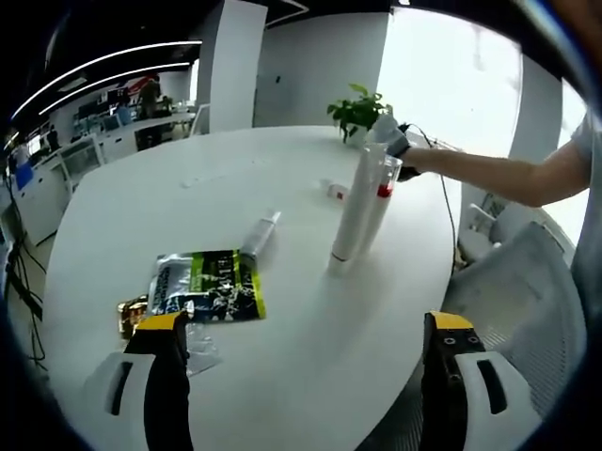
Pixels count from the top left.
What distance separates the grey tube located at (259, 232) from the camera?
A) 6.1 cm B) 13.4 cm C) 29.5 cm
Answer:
C
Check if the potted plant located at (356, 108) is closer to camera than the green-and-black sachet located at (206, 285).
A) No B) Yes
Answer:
A
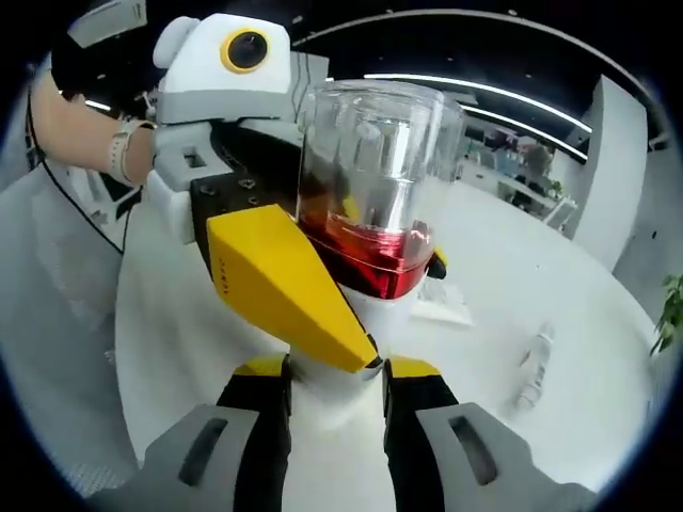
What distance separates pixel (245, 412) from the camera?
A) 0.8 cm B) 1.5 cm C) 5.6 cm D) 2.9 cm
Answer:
C
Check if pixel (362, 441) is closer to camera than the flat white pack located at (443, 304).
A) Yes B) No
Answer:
A
